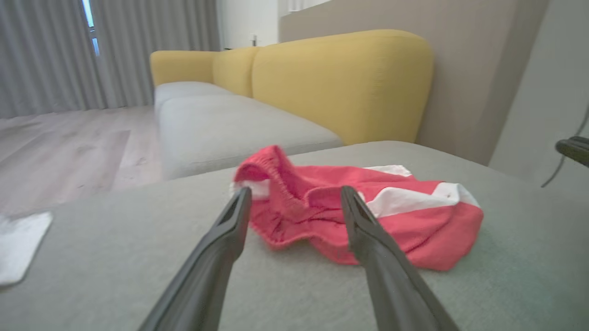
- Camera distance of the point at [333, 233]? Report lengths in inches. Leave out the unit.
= 9.1
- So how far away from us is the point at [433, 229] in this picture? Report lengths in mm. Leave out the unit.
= 223
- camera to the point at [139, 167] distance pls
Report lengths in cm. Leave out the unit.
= 127.2
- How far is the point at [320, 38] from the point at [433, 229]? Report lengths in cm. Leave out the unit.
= 98.5
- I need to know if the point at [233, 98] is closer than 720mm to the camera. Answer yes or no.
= no
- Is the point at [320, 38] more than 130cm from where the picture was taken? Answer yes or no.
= no
